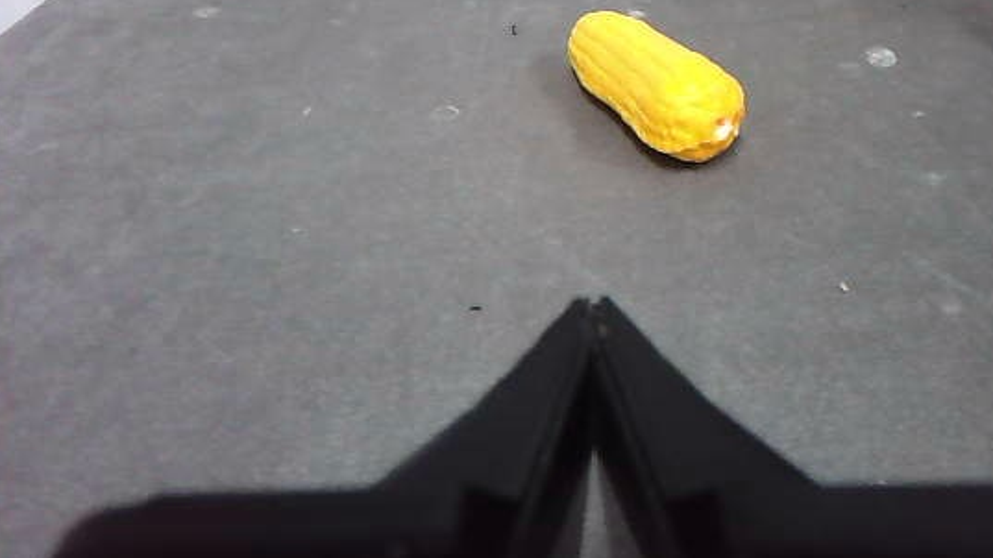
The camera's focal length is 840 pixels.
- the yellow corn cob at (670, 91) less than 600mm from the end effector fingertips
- yes
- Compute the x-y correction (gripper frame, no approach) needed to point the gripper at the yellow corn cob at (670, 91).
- right by 33mm, down by 29mm
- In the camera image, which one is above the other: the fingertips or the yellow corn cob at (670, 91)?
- the yellow corn cob at (670, 91)
